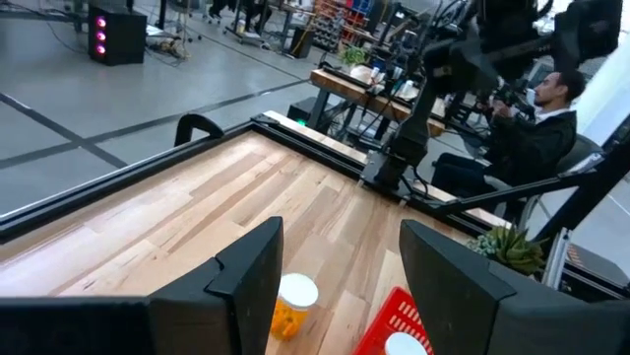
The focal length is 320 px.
A string stretched from the surface at column 602, row 165 to the surface at column 489, row 311 would measure 735 mm.
In camera coordinates, the table at column 217, row 207 has a depth of 522 mm.
The distance between the camera and the surface at column 238, row 73 comes out to 4332 mm.
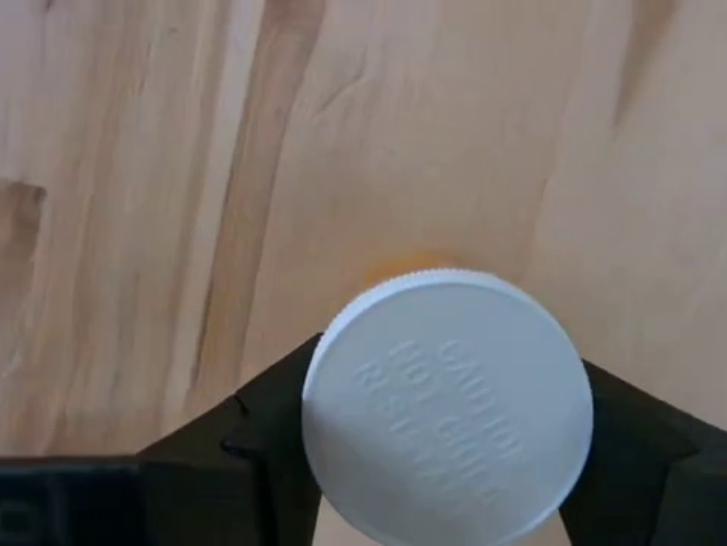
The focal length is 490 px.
A string stretched from the bottle at column 446, row 402 to the surface at column 223, row 88 would measure 101 mm.
In camera coordinates, the bottle at column 446, row 402 has a depth of 73 mm.
The distance between the camera and the surface at column 20, row 216 comes out to 129 mm.
